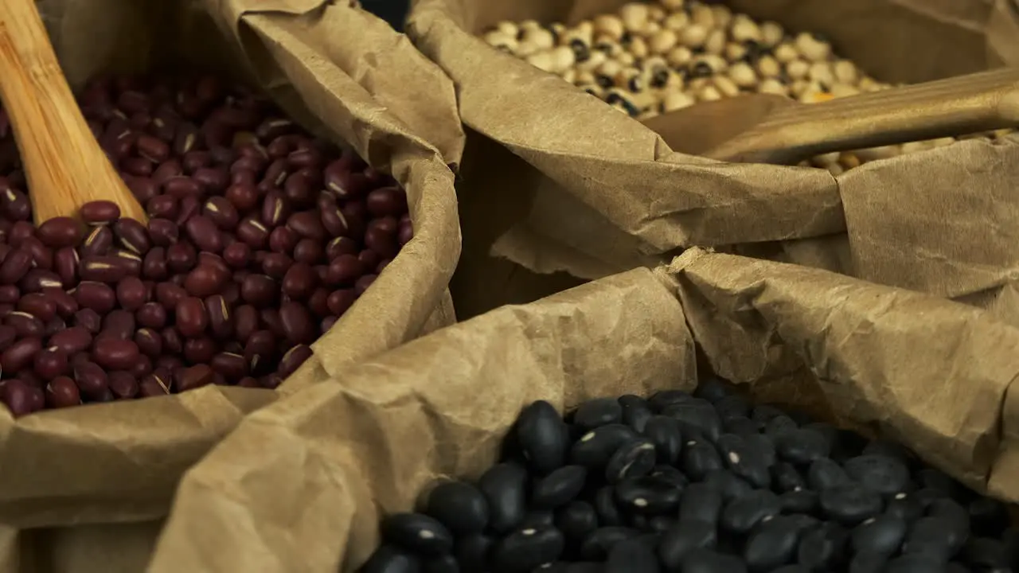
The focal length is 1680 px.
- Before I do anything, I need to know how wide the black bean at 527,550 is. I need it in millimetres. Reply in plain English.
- The width of the black bean at 527,550 is 6 mm.
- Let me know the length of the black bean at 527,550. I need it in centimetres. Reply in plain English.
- The actual length of the black bean at 527,550 is close to 1.1 cm.
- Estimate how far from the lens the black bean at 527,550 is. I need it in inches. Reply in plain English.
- The depth of the black bean at 527,550 is 10.0 in.
